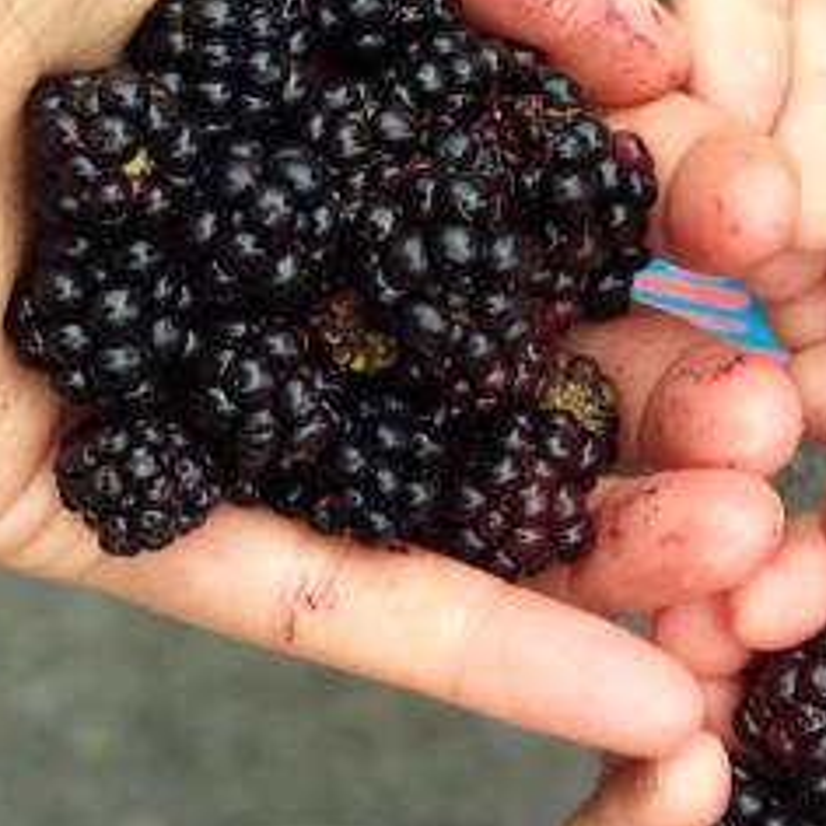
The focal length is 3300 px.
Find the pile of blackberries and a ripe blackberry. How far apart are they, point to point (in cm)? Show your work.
Pile of blackberries: pixel (330, 260), depth ~ 36.3 cm
Ripe blackberry: pixel (453, 278), depth ~ 35.1 cm
Offset in the image plane ~ 1.4 cm
Depth offset = 36.3 - 35.1 = 1.2 cm
Distance = sqrt(offset in the image plane**2 + depth offset**2) = sqrt(1.4**2 + 1.2**2) = 1.8 cm
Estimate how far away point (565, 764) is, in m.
0.515
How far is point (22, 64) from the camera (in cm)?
36.0
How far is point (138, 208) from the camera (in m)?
0.353
